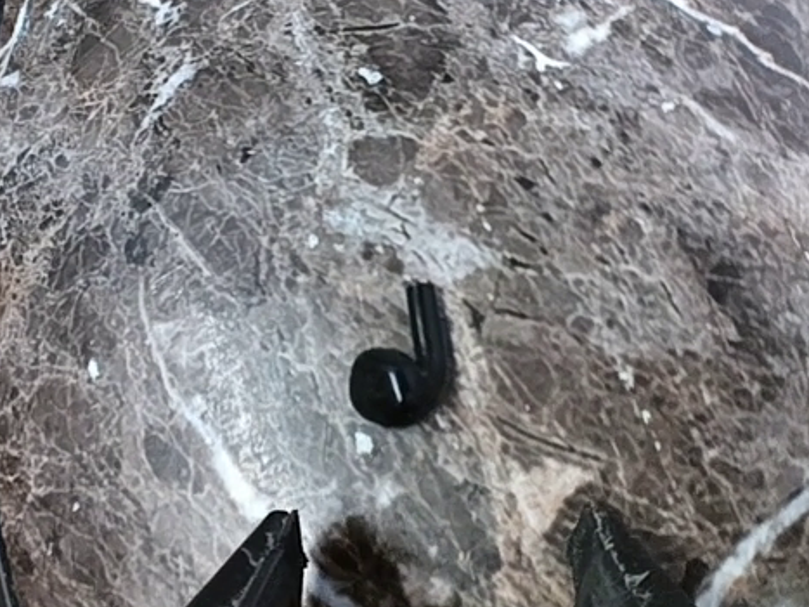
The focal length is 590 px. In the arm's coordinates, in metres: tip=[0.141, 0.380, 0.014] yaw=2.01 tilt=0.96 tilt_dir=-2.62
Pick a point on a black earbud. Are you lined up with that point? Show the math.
Black earbud: pixel (395, 389)
Going straight down, the gripper lands at: (443, 541)
Offset right in the image ≈ -0.008 m
Offset up in the image ≈ 0.028 m
Image right, in the arm's axes = (cos(yaw), sin(yaw)) = (cos(2.01), sin(2.01)) = (-0.425, 0.905)
Image up, in the arm's axes = (-sin(yaw), cos(yaw)) = (-0.905, -0.425)
Move = offset right × image right + offset up × image up = -0.008 × (-0.425, 0.905) + 0.028 × (-0.905, -0.425) = (-0.022, -0.019) m
New position = tip + move = (0.141, 0.380) + (-0.022, -0.019) = (0.119, 0.361) m
Distance to move = √((-0.022)² + (-0.019)²) = 0.029 m
Lined up (within 0.02 m)? 0.029 ≥ 0.02, so no
